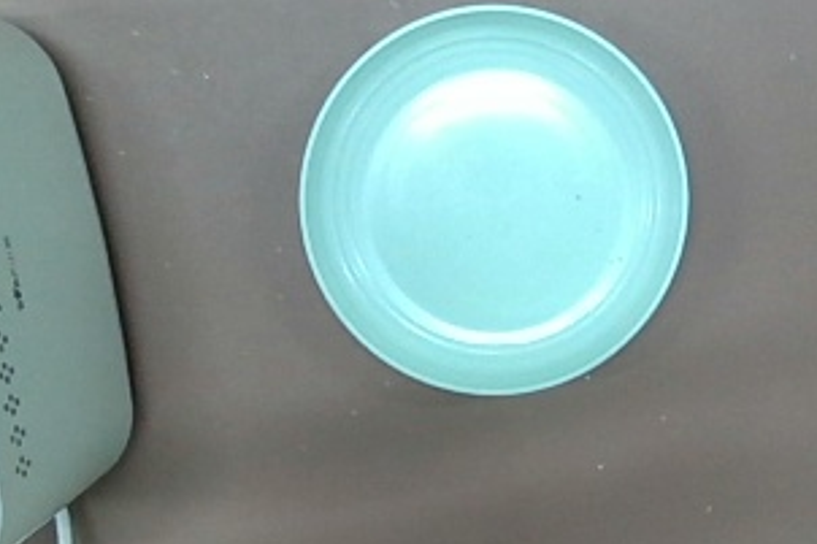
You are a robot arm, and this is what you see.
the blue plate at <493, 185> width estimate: 20.0 centimeters.
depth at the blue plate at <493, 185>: 55.5 centimeters.
